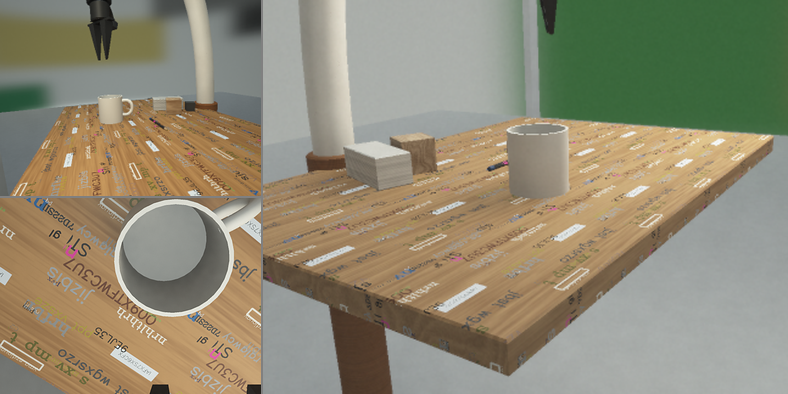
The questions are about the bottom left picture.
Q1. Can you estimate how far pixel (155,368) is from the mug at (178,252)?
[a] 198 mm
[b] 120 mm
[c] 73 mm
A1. [b] 120 mm

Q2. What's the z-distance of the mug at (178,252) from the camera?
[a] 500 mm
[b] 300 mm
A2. [b] 300 mm

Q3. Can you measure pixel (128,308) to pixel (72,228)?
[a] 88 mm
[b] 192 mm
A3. [a] 88 mm

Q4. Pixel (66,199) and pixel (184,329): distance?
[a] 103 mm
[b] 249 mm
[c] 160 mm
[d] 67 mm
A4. [c] 160 mm

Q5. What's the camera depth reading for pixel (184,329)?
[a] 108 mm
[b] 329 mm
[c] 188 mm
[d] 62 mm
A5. [b] 329 mm

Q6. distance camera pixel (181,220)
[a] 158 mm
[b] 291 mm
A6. [b] 291 mm

